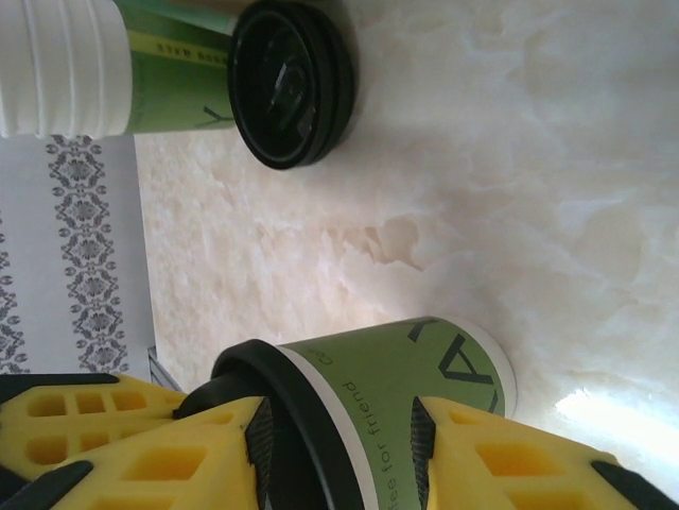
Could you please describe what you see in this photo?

A green cup with a black lid is by the yellow fingers of a gripper. Nearby are a stack of white-rimmed cups, more green cups and some black lids. Part of a pale wall with dark ornate patterned bands is also in view.

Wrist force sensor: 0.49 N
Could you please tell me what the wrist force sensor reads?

0.49 N

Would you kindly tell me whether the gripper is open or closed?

It is open.

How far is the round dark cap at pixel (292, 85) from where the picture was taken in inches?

9.5 inches or so.

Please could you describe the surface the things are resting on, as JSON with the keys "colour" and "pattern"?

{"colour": "cream", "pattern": "marbled"}

